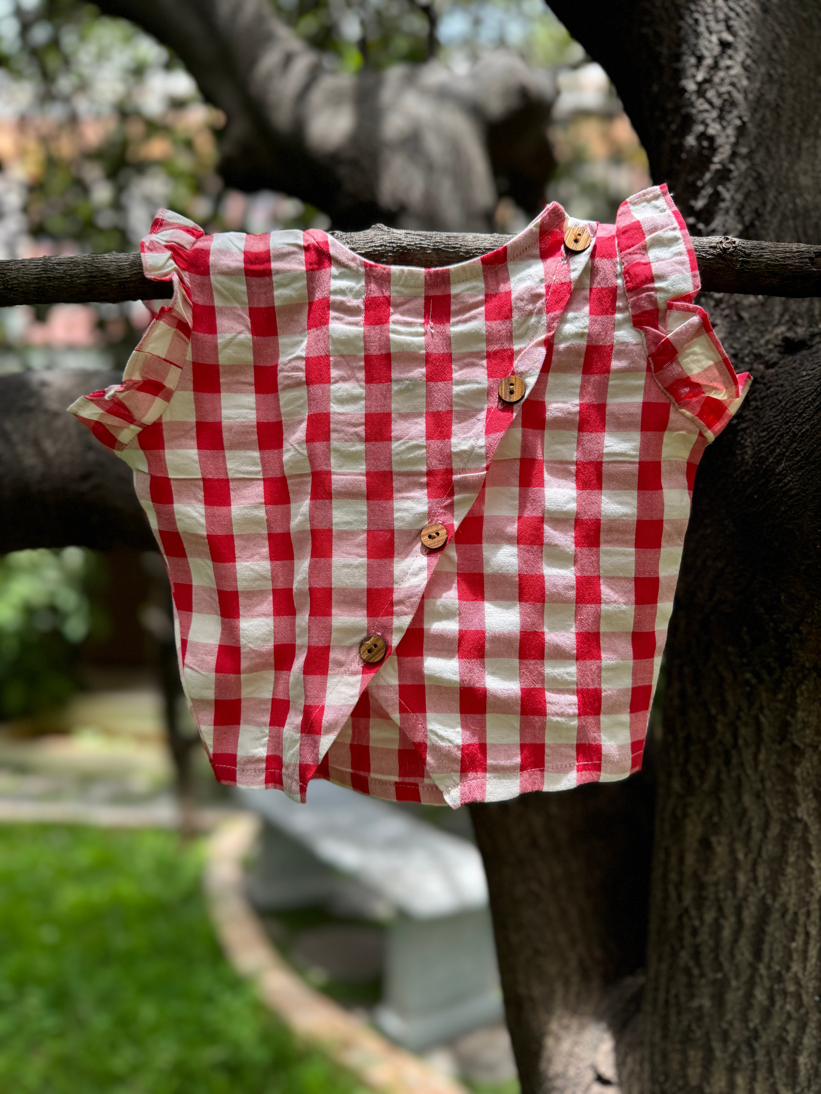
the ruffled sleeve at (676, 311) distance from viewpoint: 69.4 cm
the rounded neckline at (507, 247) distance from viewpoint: 71.0 cm
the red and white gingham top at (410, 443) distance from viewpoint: 71.8 cm
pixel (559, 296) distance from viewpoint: 70.8 cm
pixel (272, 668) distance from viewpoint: 73.8 cm
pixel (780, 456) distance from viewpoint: 77.3 cm
